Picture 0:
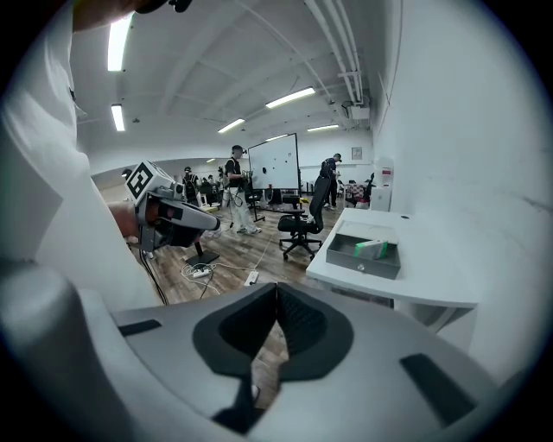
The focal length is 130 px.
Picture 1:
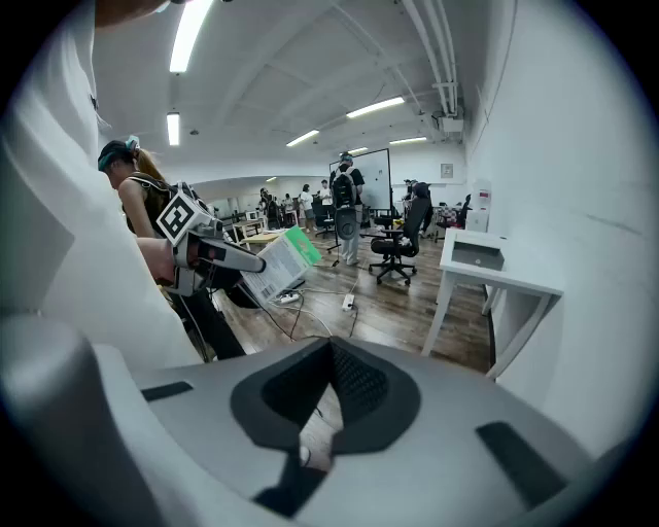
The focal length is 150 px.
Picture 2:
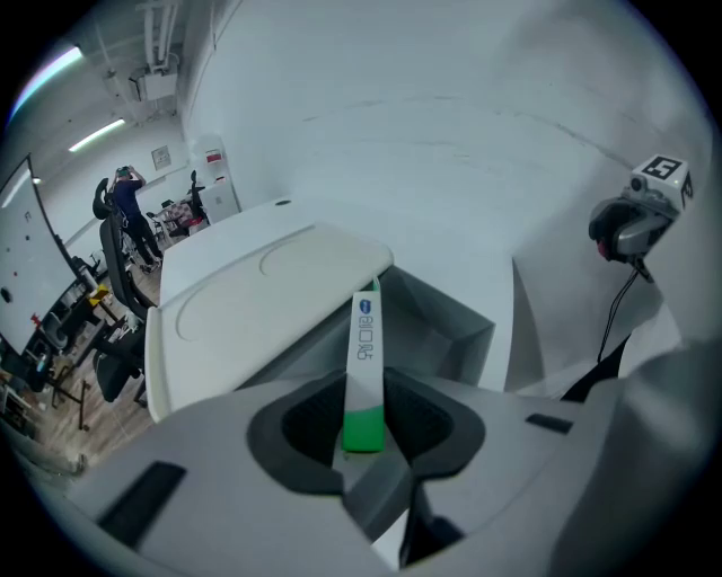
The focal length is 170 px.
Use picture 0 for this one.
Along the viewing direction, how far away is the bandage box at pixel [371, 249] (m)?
Looks like 0.38 m.

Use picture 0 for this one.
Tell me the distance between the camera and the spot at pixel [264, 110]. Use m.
Roughly 3.65 m.

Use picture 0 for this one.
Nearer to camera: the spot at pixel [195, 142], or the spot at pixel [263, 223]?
The spot at pixel [263, 223] is closer to the camera.

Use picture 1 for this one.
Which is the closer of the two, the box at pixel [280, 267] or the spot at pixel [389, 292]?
The box at pixel [280, 267] is nearer the lens.

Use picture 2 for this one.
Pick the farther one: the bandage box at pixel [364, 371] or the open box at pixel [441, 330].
Looks like the open box.

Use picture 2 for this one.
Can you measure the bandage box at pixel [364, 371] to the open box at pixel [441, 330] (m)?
The distance is about 0.12 m.

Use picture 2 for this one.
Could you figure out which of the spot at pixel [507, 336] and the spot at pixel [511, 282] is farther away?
I think the spot at pixel [511, 282].

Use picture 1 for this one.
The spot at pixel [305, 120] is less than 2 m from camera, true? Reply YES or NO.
NO

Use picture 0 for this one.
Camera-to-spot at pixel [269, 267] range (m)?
1.56 m.

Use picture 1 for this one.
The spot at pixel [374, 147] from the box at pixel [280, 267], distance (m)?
Straight line: 6.69 m.

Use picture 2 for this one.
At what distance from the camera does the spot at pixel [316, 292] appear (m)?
It's roughly 0.14 m from the lens.

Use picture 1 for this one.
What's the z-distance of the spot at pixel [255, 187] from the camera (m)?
Somewhere near 4.60 m.

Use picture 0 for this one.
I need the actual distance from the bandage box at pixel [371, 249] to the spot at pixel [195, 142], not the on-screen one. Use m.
Roughly 5.58 m in a straight line.

